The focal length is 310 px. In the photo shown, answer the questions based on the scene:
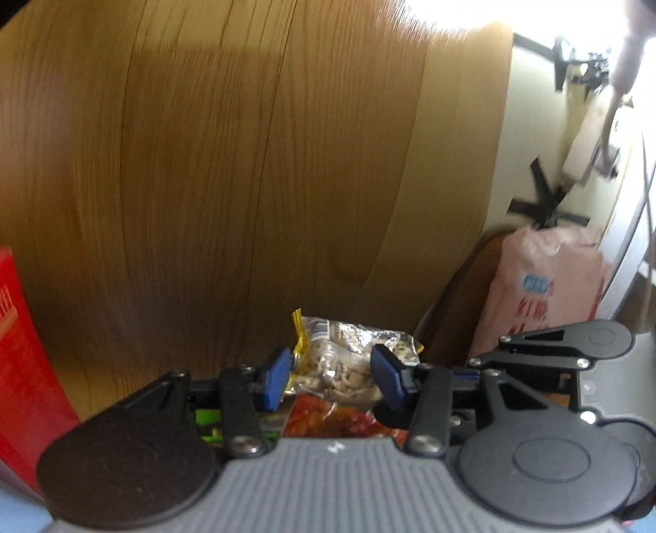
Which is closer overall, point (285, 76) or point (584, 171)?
point (285, 76)

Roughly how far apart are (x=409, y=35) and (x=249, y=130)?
11.9 cm

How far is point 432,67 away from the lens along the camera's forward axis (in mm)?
157

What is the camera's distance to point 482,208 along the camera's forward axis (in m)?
0.222

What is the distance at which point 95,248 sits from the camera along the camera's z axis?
15.4 centimetres

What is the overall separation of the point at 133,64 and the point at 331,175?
14.0cm

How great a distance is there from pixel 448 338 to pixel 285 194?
0.245m

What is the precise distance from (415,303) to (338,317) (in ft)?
0.249

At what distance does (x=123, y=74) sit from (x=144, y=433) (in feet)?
0.571

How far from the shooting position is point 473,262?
287mm

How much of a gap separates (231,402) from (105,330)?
0.190 metres

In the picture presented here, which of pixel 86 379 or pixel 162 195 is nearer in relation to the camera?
pixel 162 195

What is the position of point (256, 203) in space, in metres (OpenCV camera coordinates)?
(-0.047, -0.046, 0.174)

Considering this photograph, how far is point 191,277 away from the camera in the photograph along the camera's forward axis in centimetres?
18.8

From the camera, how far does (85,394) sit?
8.02 inches

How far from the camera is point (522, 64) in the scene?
186 millimetres

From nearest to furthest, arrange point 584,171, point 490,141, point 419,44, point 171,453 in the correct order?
point 171,453 < point 419,44 < point 490,141 < point 584,171

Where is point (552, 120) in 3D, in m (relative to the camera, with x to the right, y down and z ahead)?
(0.230, -0.171, 0.229)

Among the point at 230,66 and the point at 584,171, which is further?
the point at 584,171

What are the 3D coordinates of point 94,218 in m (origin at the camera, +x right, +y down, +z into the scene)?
(-0.151, -0.039, 0.144)

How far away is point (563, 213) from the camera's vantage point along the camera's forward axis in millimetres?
303

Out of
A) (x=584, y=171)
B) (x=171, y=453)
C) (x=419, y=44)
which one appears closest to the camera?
(x=171, y=453)

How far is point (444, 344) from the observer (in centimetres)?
32.7
